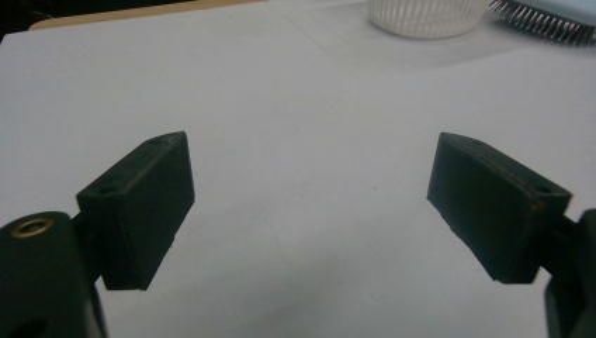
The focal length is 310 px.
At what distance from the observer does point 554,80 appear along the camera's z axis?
26.5 cm

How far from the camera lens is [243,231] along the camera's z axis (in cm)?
15.1

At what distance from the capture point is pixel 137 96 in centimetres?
23.3

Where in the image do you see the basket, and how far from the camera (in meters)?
[425, 16], 0.295 meters

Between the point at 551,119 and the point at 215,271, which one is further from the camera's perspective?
the point at 551,119

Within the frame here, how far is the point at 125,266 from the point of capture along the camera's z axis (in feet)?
0.228

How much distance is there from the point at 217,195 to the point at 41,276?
11.5 cm

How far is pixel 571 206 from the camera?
167 mm

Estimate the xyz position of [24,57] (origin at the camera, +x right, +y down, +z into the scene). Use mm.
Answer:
(-247, -101, 274)

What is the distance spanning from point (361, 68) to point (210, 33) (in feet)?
0.543

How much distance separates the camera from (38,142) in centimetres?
19.2

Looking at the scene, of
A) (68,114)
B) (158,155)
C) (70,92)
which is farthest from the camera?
(70,92)

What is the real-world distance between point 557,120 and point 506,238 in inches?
8.39

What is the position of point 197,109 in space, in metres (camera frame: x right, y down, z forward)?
(-0.074, -0.044, 0.223)

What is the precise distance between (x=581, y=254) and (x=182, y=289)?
0.430 ft

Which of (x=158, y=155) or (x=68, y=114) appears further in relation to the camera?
(x=68, y=114)

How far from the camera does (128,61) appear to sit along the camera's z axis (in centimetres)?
27.3

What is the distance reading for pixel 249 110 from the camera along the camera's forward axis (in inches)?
8.78
